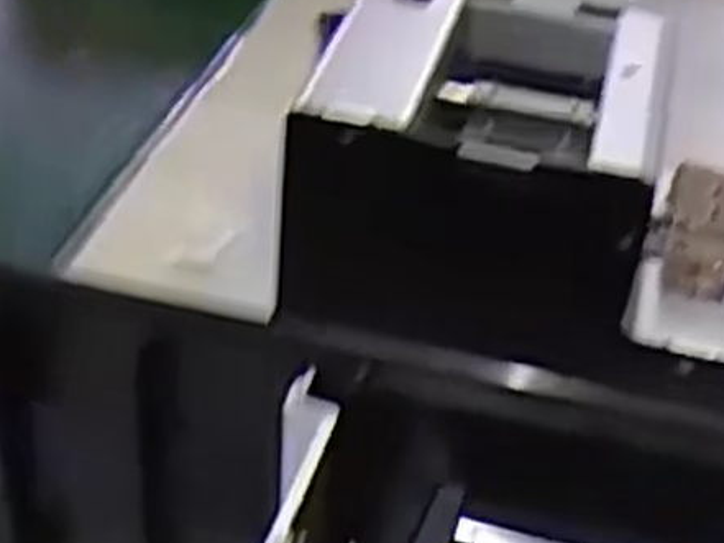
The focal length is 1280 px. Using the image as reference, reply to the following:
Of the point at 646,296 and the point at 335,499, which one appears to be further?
the point at 646,296

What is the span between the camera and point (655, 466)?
32.3 centimetres

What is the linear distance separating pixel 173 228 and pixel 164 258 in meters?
0.015

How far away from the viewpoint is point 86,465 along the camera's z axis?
0.387m

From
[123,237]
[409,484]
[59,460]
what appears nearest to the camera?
[409,484]

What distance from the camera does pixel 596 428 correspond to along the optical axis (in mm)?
322

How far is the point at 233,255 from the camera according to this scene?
0.585 m

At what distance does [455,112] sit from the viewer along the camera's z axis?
47.4cm

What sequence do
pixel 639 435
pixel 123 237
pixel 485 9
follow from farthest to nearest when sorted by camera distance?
pixel 123 237, pixel 485 9, pixel 639 435

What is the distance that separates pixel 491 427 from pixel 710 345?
0.148 metres

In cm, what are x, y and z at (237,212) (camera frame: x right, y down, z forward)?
(-5.8, -2.8, 59.9)

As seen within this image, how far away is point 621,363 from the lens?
442mm

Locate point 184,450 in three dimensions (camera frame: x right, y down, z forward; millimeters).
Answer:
(-51, 51, 363)

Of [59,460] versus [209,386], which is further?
[59,460]

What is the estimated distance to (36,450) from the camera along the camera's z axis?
387 mm

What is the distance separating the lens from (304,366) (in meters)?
0.343

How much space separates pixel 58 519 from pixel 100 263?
0.202m

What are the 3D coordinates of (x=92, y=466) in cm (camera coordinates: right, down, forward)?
(-8.2, 5.9, 38.7)

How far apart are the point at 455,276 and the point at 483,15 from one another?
12.5 cm

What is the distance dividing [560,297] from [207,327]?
14.5 centimetres

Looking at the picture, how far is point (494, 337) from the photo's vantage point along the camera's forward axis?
453 millimetres

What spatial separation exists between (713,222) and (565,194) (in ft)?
0.276

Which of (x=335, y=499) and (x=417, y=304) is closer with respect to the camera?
(x=335, y=499)
